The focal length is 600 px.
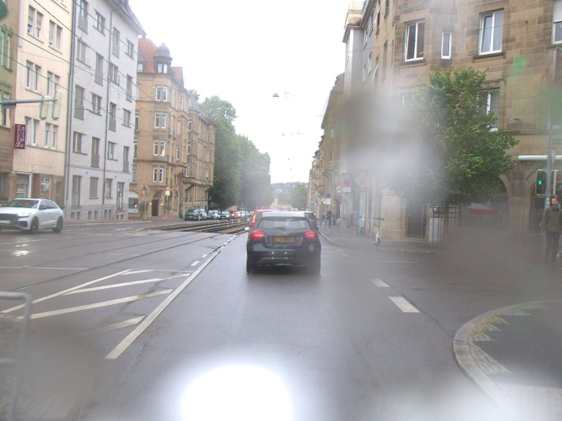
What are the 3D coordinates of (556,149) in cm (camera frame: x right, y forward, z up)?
(990, 2109, 209)

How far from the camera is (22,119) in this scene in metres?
40.4

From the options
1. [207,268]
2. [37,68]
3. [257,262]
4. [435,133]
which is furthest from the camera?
[37,68]

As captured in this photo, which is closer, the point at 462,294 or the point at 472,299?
the point at 472,299

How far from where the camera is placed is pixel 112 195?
60100 mm

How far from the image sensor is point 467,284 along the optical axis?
11.6 metres

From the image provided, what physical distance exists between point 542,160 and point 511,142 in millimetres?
3382

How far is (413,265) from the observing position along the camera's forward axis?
15.7m

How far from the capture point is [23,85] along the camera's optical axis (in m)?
40.6

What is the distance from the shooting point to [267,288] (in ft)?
37.0

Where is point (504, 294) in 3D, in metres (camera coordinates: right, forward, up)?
(3.82, 10.12, -1.37)

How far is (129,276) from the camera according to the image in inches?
512

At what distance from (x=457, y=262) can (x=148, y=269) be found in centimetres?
851

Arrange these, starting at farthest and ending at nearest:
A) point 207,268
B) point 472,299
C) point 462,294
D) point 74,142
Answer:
point 74,142, point 207,268, point 462,294, point 472,299

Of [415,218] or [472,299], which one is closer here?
[472,299]

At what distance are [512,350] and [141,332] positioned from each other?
422 cm

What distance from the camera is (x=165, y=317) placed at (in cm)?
824

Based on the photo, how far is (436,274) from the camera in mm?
13585

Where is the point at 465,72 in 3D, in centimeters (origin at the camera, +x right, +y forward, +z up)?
(886, 2849, 632)

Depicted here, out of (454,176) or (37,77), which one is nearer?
(454,176)

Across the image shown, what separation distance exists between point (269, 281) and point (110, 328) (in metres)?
5.81

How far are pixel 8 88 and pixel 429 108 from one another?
2793 centimetres

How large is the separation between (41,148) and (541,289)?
39.8 m
